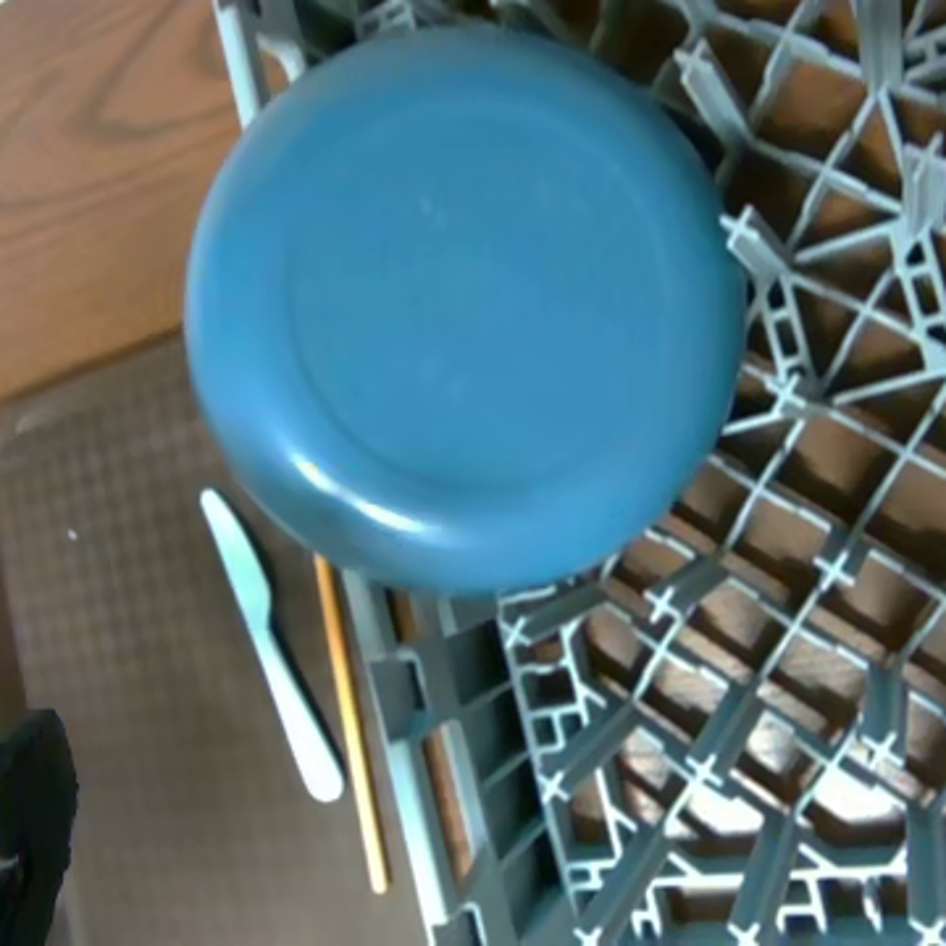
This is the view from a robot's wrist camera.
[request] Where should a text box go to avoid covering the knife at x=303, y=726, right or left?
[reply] right
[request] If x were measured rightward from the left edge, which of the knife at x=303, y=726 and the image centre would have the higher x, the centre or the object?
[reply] the centre
